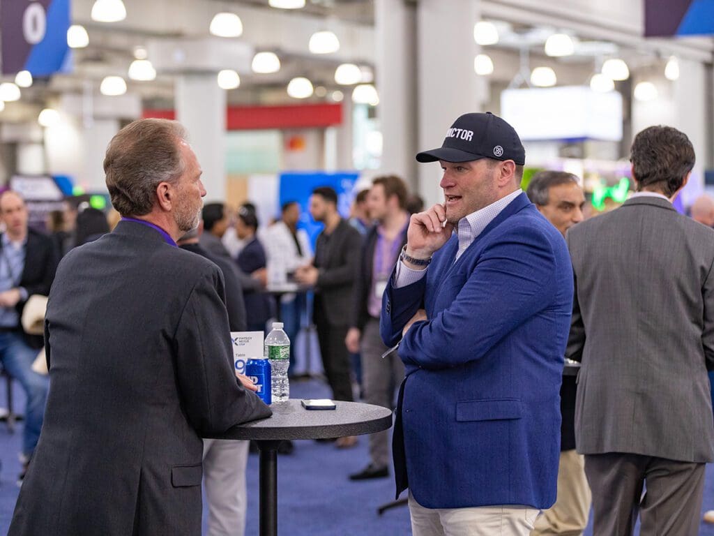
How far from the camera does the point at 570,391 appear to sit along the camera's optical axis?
378 centimetres

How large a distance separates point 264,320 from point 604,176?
28.4 ft

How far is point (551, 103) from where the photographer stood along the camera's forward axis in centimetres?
1452

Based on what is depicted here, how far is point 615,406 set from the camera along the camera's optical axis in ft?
10.2

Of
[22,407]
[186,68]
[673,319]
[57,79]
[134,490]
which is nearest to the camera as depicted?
[134,490]

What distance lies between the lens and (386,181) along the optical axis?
5730 mm

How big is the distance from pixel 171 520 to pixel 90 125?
2512cm

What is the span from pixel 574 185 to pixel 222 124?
519 inches

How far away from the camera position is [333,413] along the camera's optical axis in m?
2.74

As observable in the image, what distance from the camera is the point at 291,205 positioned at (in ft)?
37.0

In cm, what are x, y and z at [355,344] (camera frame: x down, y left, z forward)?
(43, 1, 600)

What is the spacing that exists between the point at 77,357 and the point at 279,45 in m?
15.1

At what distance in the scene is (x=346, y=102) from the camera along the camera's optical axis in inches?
941

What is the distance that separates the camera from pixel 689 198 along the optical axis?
41.4 ft

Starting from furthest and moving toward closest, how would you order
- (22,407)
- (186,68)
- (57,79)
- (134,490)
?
1. (57,79)
2. (186,68)
3. (22,407)
4. (134,490)

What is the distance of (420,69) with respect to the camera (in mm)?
8594

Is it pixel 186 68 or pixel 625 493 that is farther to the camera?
pixel 186 68

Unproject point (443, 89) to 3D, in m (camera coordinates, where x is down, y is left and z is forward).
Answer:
(-1.43, -0.69, 8.47)

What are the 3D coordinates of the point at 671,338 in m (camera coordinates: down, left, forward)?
(0.20, -0.91, 3.04)

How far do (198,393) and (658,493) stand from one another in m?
1.55

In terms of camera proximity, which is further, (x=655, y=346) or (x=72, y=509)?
(x=655, y=346)

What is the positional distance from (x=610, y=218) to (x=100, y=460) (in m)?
1.73
